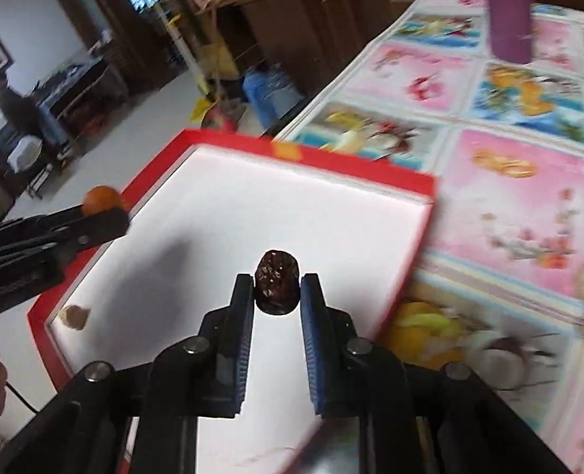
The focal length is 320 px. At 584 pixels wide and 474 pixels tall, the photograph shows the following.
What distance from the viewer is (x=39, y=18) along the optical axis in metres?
2.699

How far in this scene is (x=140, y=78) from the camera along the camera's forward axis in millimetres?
3151

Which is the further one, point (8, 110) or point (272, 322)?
point (8, 110)

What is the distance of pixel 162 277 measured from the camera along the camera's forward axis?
23.7 cm

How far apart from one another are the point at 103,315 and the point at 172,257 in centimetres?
8.0

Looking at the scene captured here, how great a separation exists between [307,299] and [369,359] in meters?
0.034

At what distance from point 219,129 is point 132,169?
75.6cm

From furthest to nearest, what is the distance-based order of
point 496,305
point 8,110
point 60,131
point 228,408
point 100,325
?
point 60,131
point 8,110
point 100,325
point 496,305
point 228,408

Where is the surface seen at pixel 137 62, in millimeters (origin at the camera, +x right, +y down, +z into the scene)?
(-1723, -1922, 2943)

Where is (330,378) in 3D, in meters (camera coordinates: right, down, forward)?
(0.010, 0.035, 0.075)

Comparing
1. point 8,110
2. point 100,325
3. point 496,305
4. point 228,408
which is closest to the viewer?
point 228,408

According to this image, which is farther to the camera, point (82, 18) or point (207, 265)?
point (82, 18)

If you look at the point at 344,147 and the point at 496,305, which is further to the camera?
the point at 344,147

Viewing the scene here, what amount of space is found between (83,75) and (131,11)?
883 millimetres

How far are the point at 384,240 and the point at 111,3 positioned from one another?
12.308 ft

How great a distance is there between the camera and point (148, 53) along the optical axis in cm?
293.1

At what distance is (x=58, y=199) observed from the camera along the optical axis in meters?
2.384

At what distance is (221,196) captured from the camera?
272mm

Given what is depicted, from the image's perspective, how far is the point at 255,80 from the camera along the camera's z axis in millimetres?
1533

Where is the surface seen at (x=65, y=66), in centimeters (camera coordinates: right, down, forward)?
(-327.3, -239.0, 334.5)

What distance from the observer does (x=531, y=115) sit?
22.2 centimetres

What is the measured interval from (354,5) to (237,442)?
4.908 feet

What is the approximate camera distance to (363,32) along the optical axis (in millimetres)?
1216
